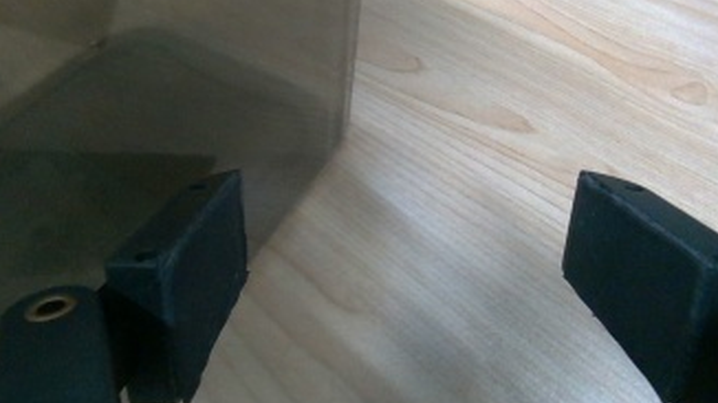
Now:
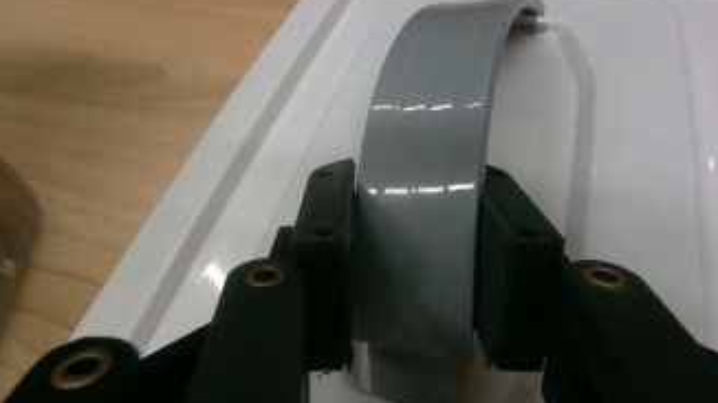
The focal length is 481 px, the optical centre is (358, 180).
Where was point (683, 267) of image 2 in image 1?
out of view
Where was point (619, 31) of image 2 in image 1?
out of view
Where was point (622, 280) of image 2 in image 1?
on the gripper
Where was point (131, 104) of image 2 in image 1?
[388, 97]
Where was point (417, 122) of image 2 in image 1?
out of view
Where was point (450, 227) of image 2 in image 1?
out of view
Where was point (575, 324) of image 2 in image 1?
on the gripper
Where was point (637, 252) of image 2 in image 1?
out of view
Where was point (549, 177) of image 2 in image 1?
out of view
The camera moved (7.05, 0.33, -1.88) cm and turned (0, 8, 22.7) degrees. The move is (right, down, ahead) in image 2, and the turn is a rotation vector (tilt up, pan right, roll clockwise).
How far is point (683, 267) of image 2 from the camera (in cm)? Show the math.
Same point in image 1: out of view, so can't triangulate
Estimated depth ~ 10.9 cm
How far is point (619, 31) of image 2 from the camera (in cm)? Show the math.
Same point in image 1: out of view, so can't triangulate
Estimated depth ~ 17.3 cm
